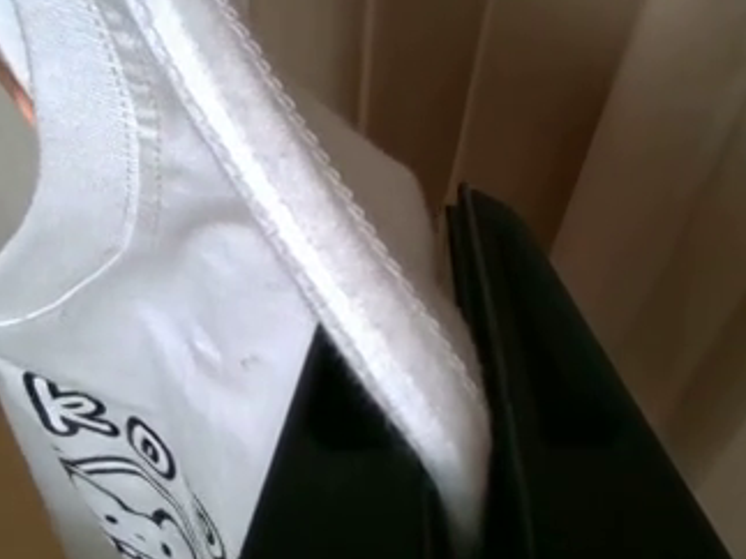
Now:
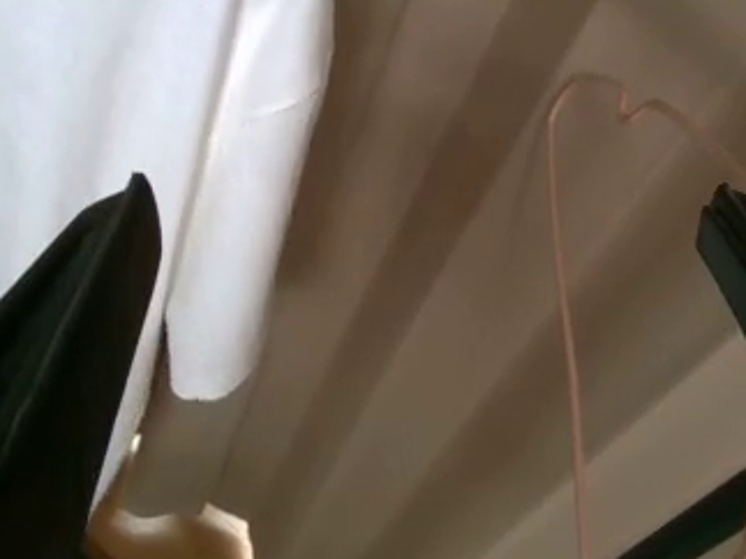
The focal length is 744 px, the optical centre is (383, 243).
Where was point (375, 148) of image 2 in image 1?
[745, 186]
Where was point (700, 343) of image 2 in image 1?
out of view
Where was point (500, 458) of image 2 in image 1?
out of view
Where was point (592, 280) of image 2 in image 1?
out of view
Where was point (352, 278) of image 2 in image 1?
[713, 323]
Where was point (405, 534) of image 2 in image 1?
out of view
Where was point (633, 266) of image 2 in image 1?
out of view
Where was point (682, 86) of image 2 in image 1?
out of view
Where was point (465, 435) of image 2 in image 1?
out of view
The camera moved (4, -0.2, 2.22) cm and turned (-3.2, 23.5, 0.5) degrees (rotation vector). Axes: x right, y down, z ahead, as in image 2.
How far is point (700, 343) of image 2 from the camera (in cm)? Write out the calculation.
Same point in image 1: out of view, so can't triangulate
Depth by eye ≈ 57.0 cm
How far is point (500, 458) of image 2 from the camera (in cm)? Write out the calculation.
Same point in image 1: out of view, so can't triangulate
Depth by eye ≈ 78.7 cm
